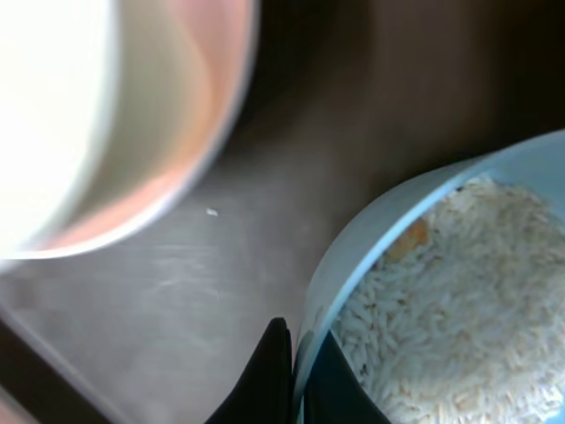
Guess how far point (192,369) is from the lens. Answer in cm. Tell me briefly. 14.8 centimetres from the camera.
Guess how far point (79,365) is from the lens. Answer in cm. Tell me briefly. 15.3 centimetres from the camera.
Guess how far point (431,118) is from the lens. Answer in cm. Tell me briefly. 12.6 centimetres from the camera.
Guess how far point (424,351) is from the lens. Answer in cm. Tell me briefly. 13.6 centimetres from the camera.
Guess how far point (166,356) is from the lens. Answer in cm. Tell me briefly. 14.9 centimetres from the camera.
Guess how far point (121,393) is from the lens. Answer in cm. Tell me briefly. 15.3 centimetres from the camera.
